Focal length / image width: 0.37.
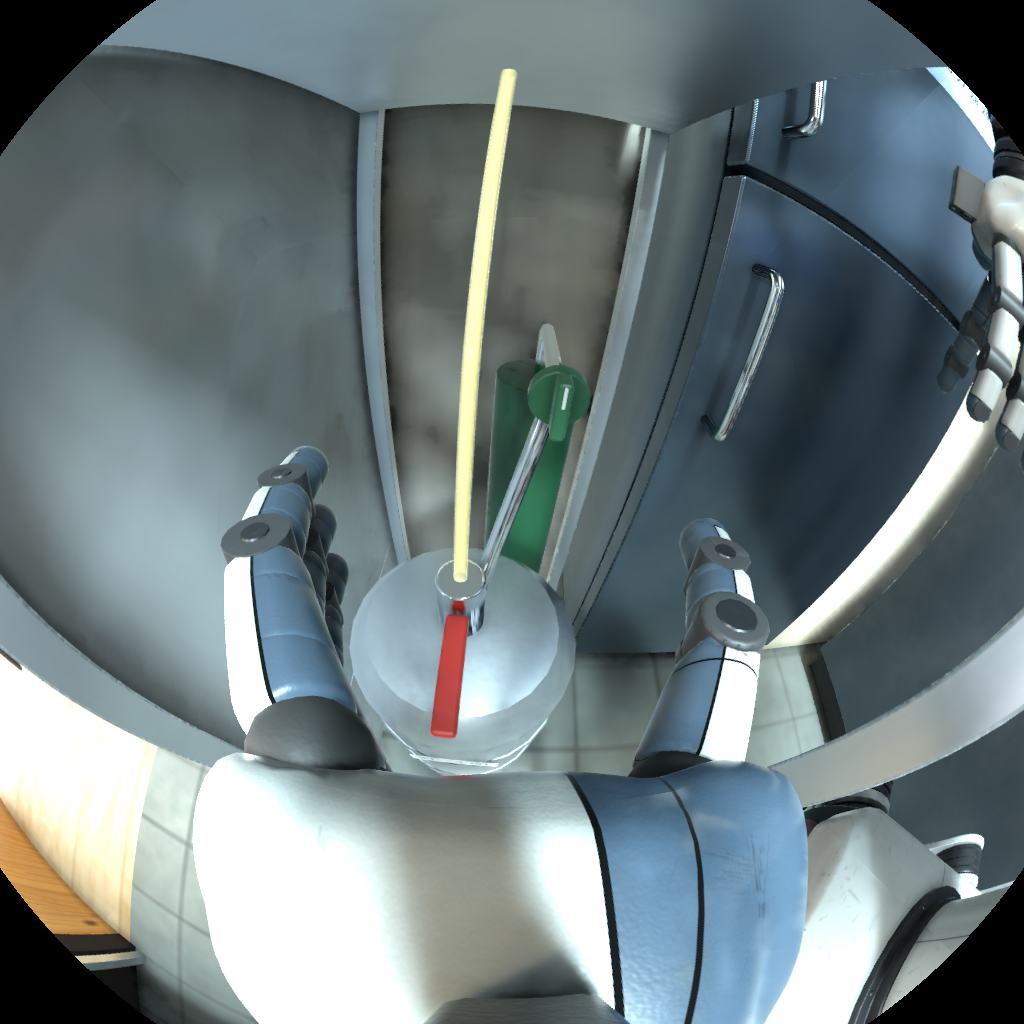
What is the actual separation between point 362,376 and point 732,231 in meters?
0.452

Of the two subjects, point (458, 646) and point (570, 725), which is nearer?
point (458, 646)

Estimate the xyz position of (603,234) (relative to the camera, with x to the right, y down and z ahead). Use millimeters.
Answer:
(108, -327, 350)

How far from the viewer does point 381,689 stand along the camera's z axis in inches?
12.35

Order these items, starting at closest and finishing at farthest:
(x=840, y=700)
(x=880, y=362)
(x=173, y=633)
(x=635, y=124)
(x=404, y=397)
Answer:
(x=173, y=633) < (x=635, y=124) < (x=880, y=362) < (x=404, y=397) < (x=840, y=700)

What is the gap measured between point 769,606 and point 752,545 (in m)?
0.235

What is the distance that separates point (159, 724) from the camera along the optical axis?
0.363 feet

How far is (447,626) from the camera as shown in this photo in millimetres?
298

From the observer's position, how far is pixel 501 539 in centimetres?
30.7

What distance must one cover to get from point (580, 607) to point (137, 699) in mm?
641

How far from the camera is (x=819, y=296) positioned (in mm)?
227

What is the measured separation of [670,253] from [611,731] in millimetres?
838

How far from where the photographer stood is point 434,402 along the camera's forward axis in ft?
1.721

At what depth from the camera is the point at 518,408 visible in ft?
1.288

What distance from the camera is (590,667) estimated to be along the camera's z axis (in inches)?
31.32

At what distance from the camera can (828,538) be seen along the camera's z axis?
0.456 meters

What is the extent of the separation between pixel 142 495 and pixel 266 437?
5.35 inches

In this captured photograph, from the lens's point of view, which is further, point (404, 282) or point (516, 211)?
point (404, 282)

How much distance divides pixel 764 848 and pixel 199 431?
0.289 metres

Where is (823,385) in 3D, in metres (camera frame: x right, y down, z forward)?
(0.334, -0.136, 0.289)

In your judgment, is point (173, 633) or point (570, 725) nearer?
point (173, 633)

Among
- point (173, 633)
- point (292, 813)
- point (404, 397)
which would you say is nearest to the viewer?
point (292, 813)

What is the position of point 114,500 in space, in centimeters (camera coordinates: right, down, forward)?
(-20.1, -0.6, 11.3)
